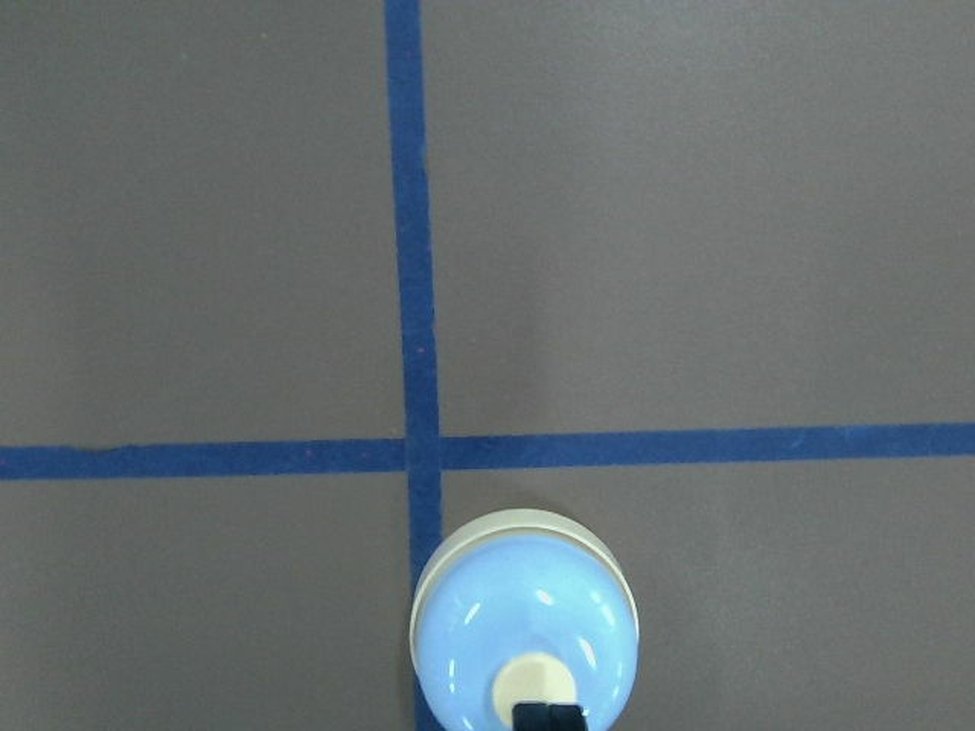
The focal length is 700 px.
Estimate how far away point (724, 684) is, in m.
0.21
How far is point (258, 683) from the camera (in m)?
0.21
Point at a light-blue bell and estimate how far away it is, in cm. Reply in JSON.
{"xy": [527, 623], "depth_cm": 17.7}
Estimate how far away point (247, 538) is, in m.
0.21
